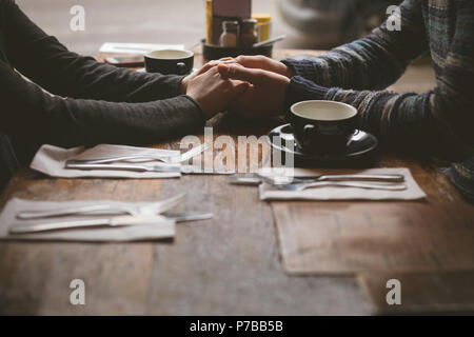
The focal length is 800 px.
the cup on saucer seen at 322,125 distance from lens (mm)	1032
